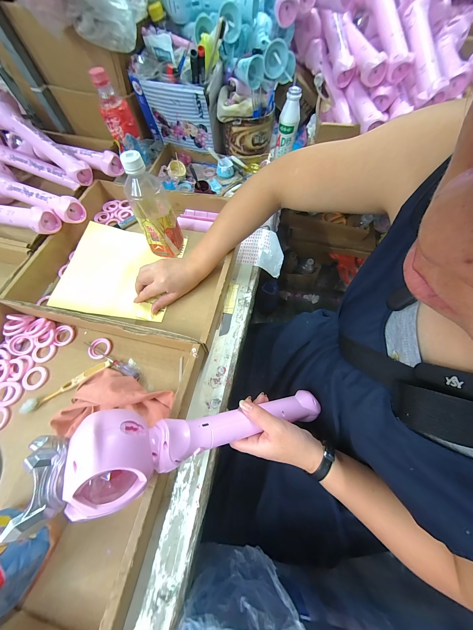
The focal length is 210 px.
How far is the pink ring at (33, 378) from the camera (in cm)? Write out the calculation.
Edge pixels: (22, 378), (48, 378)
Real size ≈ 4.3 cm
Apparent size = 48 − 22 = 26 px
Depth = focal length × real size / apparent size = 210 × 4.3 / 26 = 34.7 cm
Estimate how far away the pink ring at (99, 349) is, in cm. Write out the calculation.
Edge pixels: (87, 348), (112, 348)
Real size ≈ 4.4 cm
Apparent size = 112 − 87 = 25 px
Depth = focal length × real size / apparent size = 210 × 4.4 / 25 = 37.0 cm
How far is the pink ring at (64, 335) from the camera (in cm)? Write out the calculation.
Edge pixels: (63, 324), (63, 346)
Real size ≈ 3.9 cm
Apparent size = 346 − 324 = 22 px
Depth = focal length × real size / apparent size = 210 × 3.9 / 22 = 37.2 cm
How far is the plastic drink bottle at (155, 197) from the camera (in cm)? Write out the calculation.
Edge pixels: (125, 150), (175, 257)
Real size ≈ 21.8 cm
Apparent size = √((175 − 125)² + (257 − 150)²) = 118 px
Depth = focal length × real size / apparent size = 210 × 21.8 / 118 = 38.8 cm
